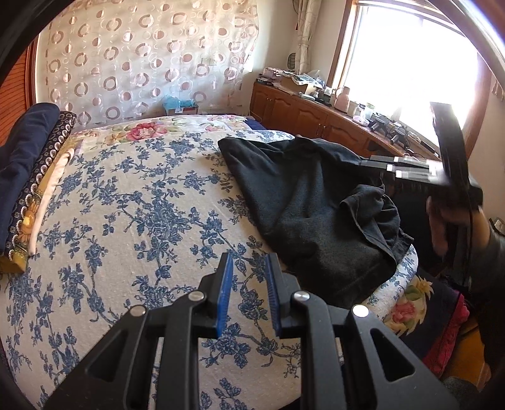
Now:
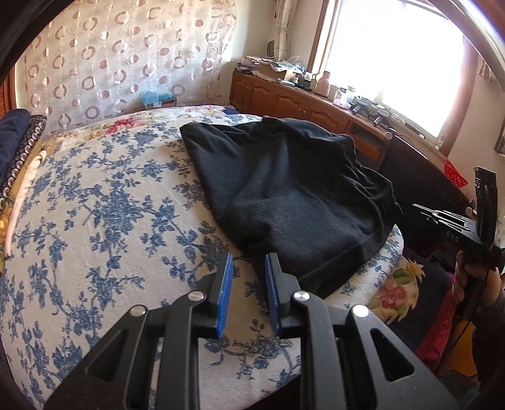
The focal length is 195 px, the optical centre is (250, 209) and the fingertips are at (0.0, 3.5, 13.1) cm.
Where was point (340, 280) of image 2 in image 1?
[368, 293]
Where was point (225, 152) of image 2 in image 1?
[264, 169]
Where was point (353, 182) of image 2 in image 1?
[377, 203]
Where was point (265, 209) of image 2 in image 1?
[310, 229]
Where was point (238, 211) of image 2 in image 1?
[286, 230]
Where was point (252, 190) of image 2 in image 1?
[295, 209]
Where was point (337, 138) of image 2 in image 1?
[364, 162]
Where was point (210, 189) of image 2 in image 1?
[255, 206]
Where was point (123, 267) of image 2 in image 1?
[173, 277]
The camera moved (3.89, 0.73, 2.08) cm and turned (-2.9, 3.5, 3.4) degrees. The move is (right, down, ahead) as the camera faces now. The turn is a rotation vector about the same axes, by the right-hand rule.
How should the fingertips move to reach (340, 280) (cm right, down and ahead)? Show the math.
Same point in image 1: (368, 293)
Lens distortion: too large to triangulate
Depth ≈ 16.8 cm
Right of the camera ≈ 8.8 cm
Down from the camera ≈ 6.9 cm
Offset = (right, down, depth) - fingertips = (8.8, 6.9, 16.8) - (0.0, 3.5, 13.1) = (8.8, 3.4, 3.7) cm
Is that point where the fingertips would close? no
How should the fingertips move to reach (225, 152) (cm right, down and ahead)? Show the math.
Same point in image 1: (264, 169)
Lens distortion: too large to triangulate
Depth ≈ 30.2 cm
Right of the camera ≈ -4.1 cm
Down from the camera ≈ -9.3 cm
Offset = (right, down, depth) - fingertips = (-4.1, -9.3, 30.2) - (0.0, 3.5, 13.1) = (-4.1, -12.8, 17.1) cm
Is that point where the fingertips would close? no
